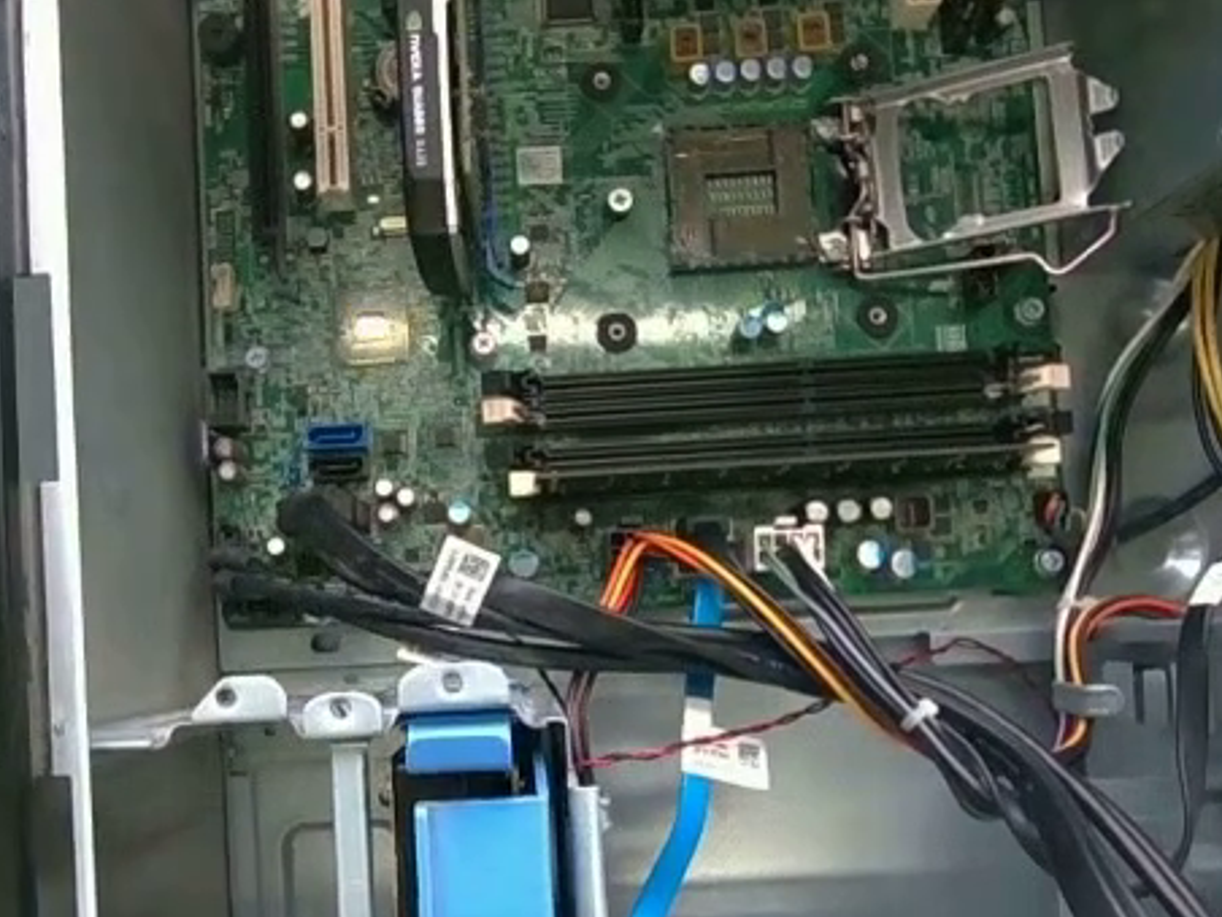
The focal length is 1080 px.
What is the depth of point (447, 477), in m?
0.310
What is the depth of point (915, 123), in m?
0.306
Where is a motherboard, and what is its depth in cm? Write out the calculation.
Position in the image: (696, 190)
Endpoints: (206, 273), (1047, 273)
Size in the image = 1047 - 206 = 841 px
Real size ≈ 24.0 cm
Distance from the camera = focal length · real size / size in the image = 1080 · 24.0 / 841 = 30.8 cm
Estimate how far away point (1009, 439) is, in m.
0.289
